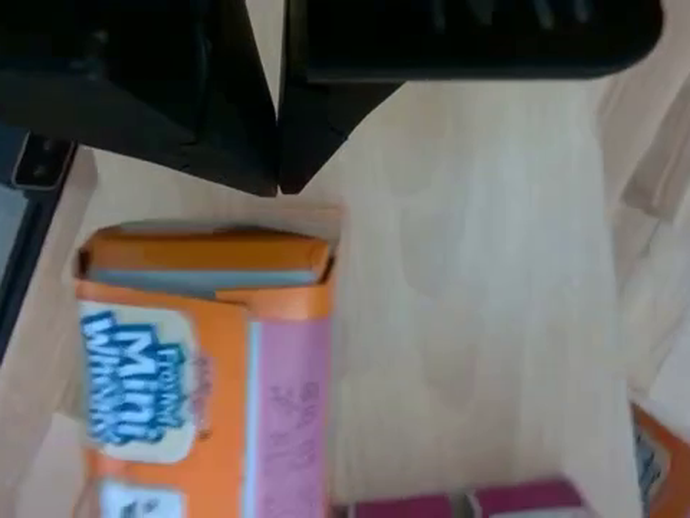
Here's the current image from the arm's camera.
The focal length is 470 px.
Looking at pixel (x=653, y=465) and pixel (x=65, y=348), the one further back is pixel (x=65, y=348).
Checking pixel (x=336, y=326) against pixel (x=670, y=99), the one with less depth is pixel (x=336, y=326).
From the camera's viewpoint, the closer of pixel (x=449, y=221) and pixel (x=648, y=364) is pixel (x=449, y=221).
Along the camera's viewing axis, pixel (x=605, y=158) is 320 millimetres out.
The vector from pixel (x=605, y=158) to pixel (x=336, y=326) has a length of 241 millimetres.
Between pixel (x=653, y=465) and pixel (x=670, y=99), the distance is 229 millimetres.
